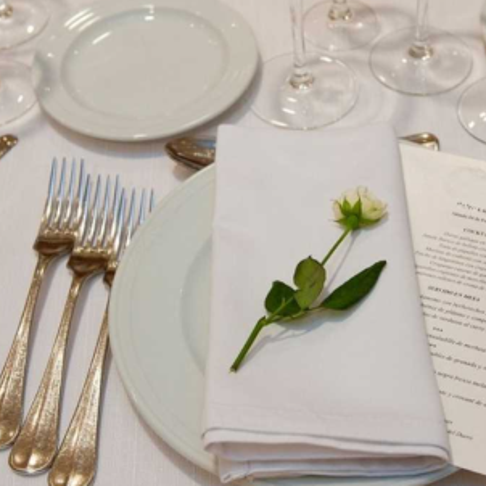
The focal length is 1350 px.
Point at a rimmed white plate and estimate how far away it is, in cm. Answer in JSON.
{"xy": [145, 65], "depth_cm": 98.7}
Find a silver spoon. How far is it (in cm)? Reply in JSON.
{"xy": [208, 148], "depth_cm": 89.8}
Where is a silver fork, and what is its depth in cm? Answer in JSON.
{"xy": [82, 269], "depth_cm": 84.1}
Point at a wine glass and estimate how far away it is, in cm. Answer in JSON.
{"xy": [340, 20], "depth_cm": 103.0}
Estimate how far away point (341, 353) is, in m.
0.742
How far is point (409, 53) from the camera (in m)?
0.988
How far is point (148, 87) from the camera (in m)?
0.969
